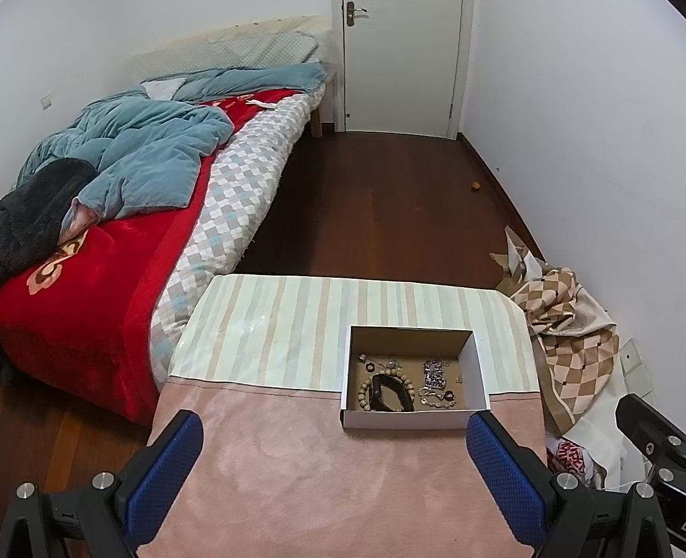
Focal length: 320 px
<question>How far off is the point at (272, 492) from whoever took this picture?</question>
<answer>about 13 in</answer>
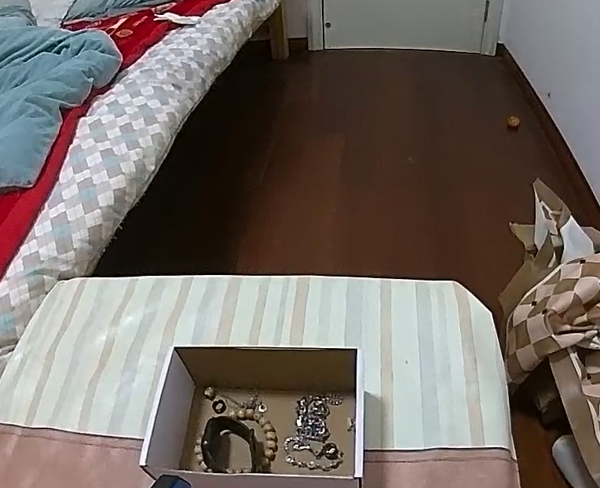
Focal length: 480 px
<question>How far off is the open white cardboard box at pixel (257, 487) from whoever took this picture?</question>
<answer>about 14 in</answer>
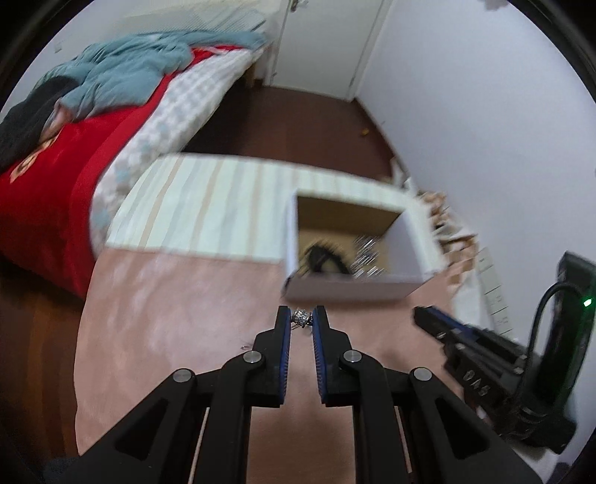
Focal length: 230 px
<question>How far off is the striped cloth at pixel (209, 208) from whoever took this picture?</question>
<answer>about 13 in</answer>
